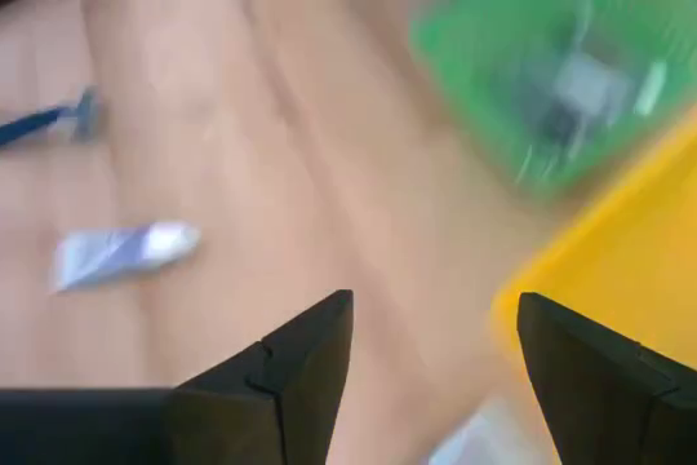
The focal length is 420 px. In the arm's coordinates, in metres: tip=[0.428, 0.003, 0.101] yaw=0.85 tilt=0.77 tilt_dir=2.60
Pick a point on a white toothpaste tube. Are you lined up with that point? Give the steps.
White toothpaste tube: at (102, 253)
Spot straight below the gripper: (462, 354)
Gap right in the picture: about -0.214 m
Gap up in the picture: about 0.062 m
Picture right, in the arm's axes = (cos(yaw), sin(yaw)) = (cos(0.85), sin(0.85)) = (0.660, 0.751)
Picture up, in the arm's axes = (-sin(yaw), cos(yaw)) = (-0.751, 0.660)
Move = gap right * picture right + gap up * picture up = -0.214 * (0.660, 0.751) + 0.062 * (-0.751, 0.660) = (-0.188, -0.120) m
Goal = tip + move = (0.428, 0.003) + (-0.188, -0.120) = (0.240, -0.117) m
Distance to move = sqrt((-0.188)^2 + (-0.120)^2) = 0.223 m
Lined up (within 0.02 m)? 0.223 >= 0.02, so no
